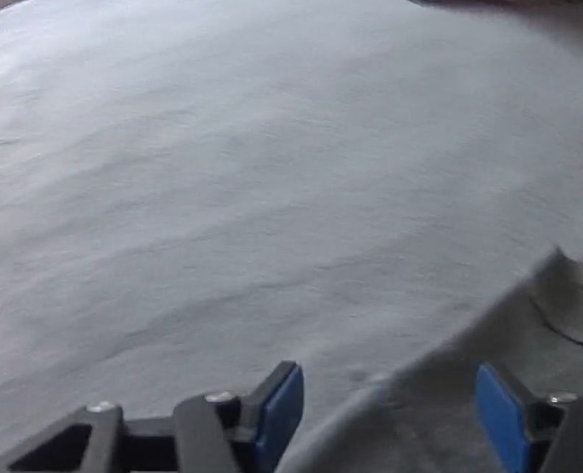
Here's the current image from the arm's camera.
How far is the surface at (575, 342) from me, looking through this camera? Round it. 0.22 m
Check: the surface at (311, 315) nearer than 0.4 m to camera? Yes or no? Yes
